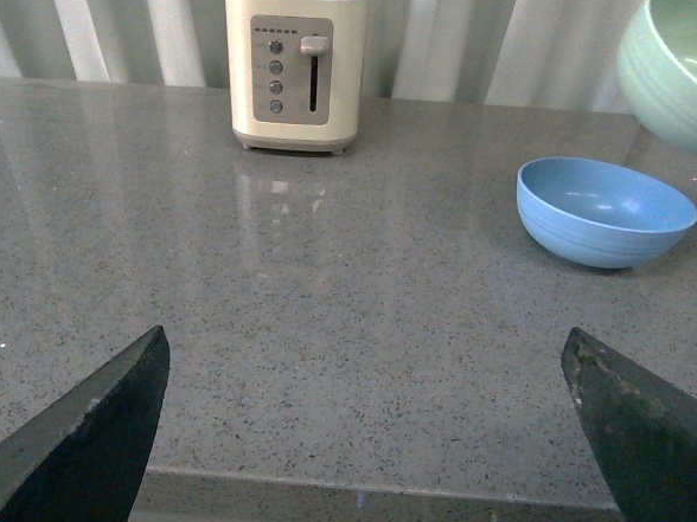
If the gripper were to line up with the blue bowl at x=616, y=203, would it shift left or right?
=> right
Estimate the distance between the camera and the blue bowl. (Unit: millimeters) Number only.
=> 430
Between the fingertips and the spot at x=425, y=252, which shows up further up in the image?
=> the spot at x=425, y=252
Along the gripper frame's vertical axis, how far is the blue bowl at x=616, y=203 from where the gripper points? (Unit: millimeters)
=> down 112
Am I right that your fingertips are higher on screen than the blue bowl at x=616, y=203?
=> no
